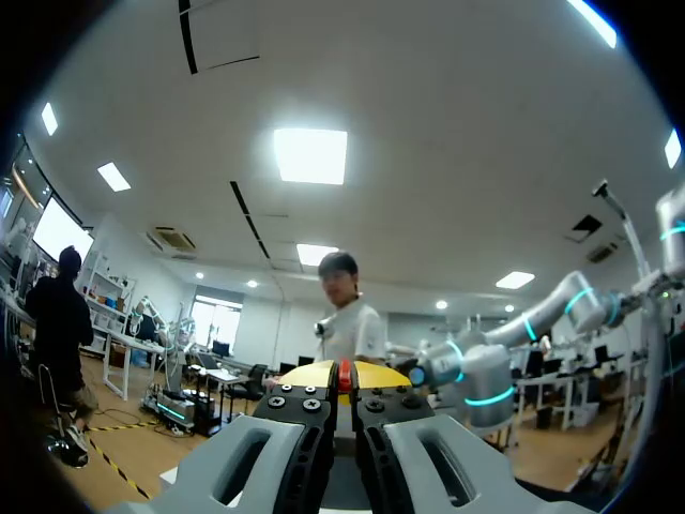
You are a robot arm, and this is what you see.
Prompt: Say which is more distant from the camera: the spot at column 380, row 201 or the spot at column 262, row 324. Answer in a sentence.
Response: Given the spot at column 380, row 201 and the spot at column 262, row 324, the farther one from the lens is the spot at column 262, row 324.

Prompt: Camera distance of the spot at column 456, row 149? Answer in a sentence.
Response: The picture puts the spot at column 456, row 149 at a depth of 1.51 metres.

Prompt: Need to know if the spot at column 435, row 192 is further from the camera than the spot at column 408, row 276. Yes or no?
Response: No

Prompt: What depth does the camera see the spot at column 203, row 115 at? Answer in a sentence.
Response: Along the camera's viewing axis, the spot at column 203, row 115 is 1.27 metres out.

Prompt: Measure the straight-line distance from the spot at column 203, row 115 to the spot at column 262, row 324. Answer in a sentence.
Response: The 3D distance between the spot at column 203, row 115 and the spot at column 262, row 324 comes to 4.34 metres.

